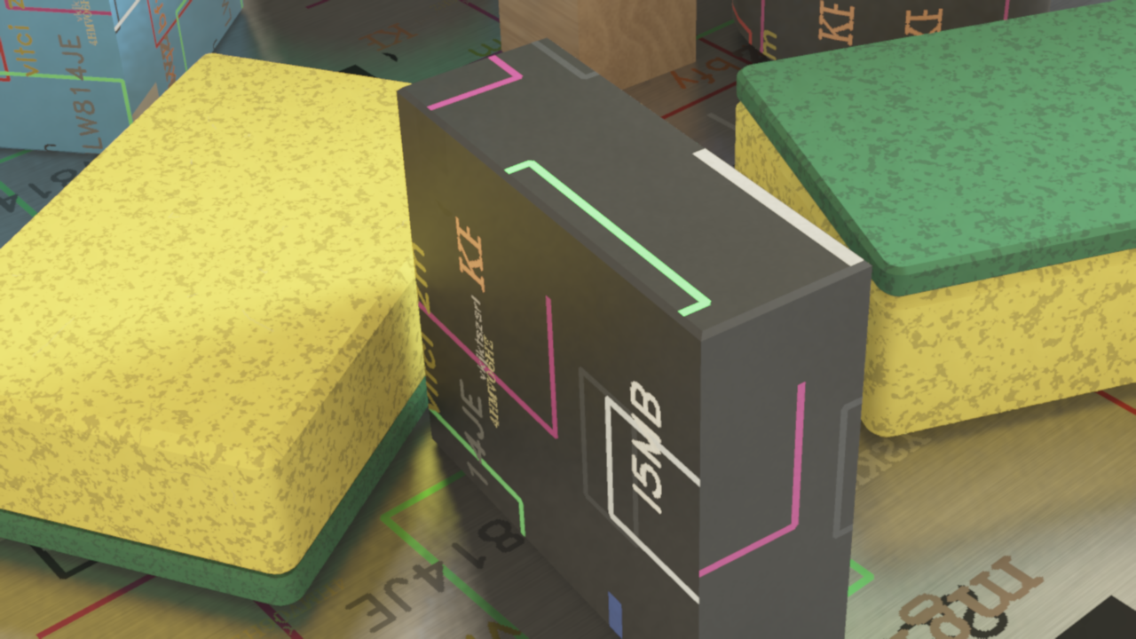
Q1. Tell me the distance from the camera to the box @ 635,351.
(1) 14 centimetres
(2) 25 centimetres
(3) 79 centimetres
(4) 44 centimetres
A1. (2)

Q2. Which lies at the greater depth: the sponge @ 216,333 or the point at 801,377?
(1) the point at 801,377
(2) the sponge @ 216,333
A2. (2)

Q3. depth from camera for the point at 40,508
(1) 8 centimetres
(2) 16 centimetres
(3) 30 centimetres
A3. (3)

